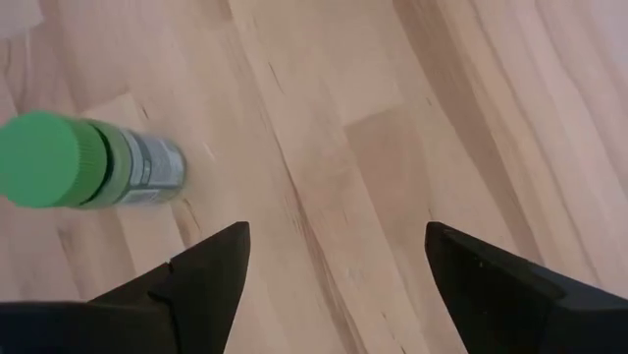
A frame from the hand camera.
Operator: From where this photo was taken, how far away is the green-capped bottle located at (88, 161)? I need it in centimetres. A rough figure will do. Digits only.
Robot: 14
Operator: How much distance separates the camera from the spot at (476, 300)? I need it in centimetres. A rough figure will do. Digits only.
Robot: 8
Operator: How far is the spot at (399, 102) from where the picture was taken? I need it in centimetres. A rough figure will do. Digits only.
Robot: 22
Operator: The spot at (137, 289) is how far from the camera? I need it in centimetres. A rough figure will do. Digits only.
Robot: 6
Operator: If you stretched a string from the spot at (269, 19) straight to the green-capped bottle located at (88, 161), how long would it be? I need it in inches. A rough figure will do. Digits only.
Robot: 6
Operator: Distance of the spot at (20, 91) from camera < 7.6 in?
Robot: no
